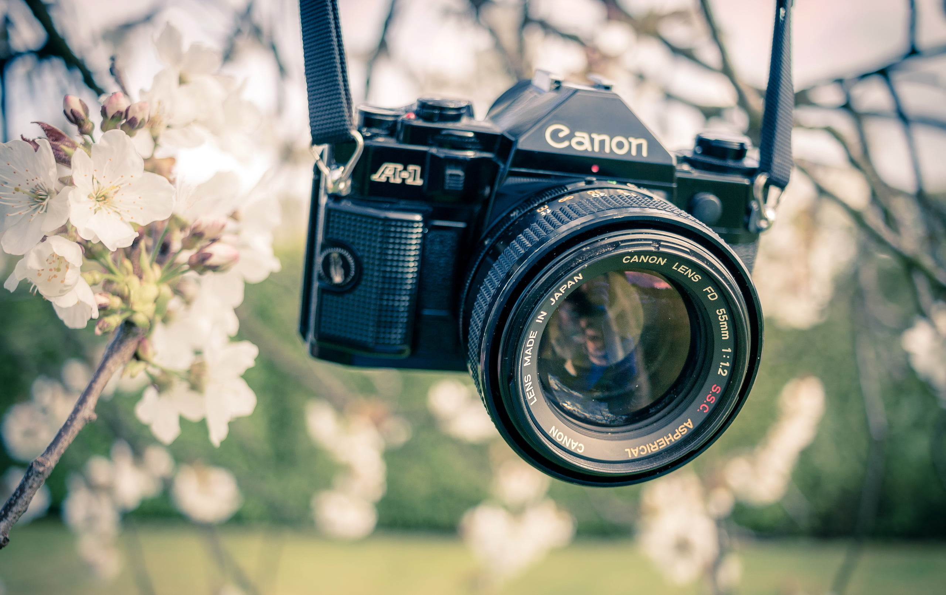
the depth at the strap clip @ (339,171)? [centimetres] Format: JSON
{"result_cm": 22.1}
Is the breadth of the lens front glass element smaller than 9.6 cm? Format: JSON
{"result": true}
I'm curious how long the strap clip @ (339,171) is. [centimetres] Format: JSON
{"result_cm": 1.9}
